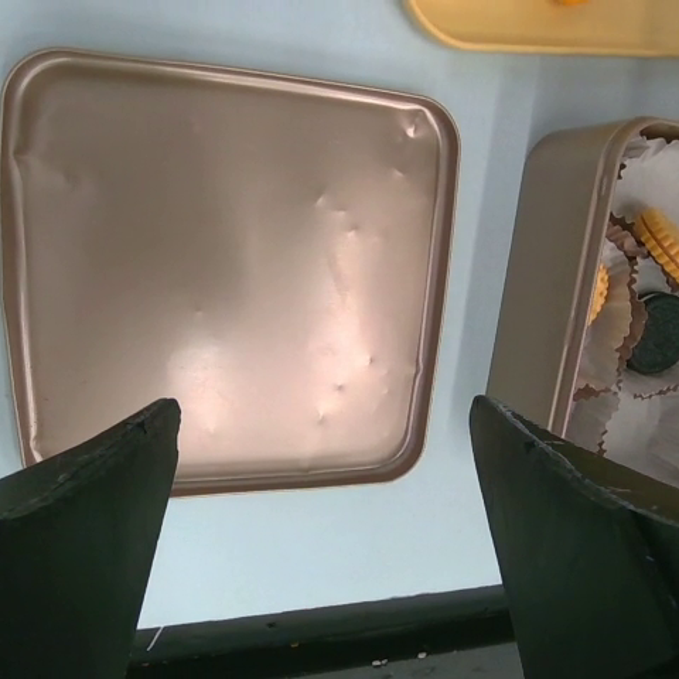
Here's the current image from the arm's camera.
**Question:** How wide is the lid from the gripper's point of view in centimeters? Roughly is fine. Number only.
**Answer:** 20

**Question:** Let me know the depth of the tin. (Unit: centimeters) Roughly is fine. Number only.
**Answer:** 25

